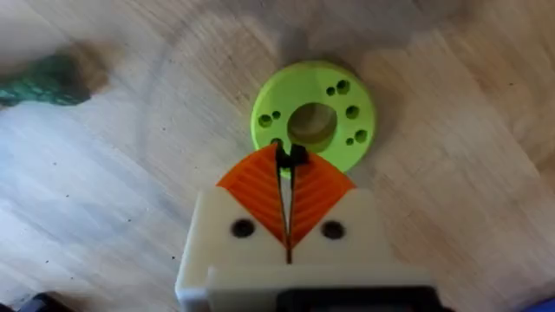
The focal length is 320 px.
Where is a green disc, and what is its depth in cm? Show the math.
Pixel: (313, 111)
Edge pixels: (258, 96), (374, 127)
Span in the image = sqrt((374 - 258)^2 + (127 - 96)^2) = 120 px
Physical span ≈ 8.8 cm
Distance = focal length * physical span / span in the image = 320 * 8.8 / 120 = 23.5 cm
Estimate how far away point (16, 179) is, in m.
0.26
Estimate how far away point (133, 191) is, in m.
0.27
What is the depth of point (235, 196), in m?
0.16
